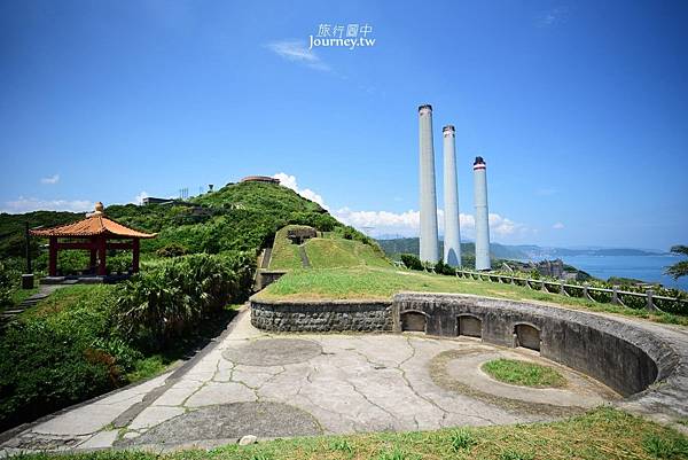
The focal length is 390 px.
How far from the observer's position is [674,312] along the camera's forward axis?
43.8ft

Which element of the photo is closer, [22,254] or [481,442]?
[481,442]

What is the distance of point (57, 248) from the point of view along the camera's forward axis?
1988 centimetres

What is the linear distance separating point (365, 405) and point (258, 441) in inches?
145

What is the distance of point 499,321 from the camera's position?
14758mm

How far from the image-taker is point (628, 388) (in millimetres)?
9664

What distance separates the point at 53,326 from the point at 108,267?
1054 centimetres

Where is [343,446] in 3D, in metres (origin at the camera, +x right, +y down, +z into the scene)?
(-0.01, 2.81, 5.03)

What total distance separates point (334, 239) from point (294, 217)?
28.7 feet

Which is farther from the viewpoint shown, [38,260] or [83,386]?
[38,260]

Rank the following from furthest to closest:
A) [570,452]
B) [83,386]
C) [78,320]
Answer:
1. [78,320]
2. [83,386]
3. [570,452]

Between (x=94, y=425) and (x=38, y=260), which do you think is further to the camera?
(x=38, y=260)

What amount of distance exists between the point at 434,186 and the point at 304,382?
97.8 feet

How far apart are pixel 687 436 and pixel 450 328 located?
36.5ft

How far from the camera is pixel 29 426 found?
29.0ft

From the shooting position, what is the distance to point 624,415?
5449 mm

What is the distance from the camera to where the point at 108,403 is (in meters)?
10.1

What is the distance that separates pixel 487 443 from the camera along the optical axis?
4.81 metres

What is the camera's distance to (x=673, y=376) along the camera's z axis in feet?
23.7

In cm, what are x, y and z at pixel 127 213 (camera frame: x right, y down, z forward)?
(-2803, -208, 5028)

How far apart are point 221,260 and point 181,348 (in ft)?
26.4

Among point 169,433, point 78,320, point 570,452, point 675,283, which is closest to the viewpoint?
point 570,452

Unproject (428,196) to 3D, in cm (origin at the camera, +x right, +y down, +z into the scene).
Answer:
(824, -325, 3791)
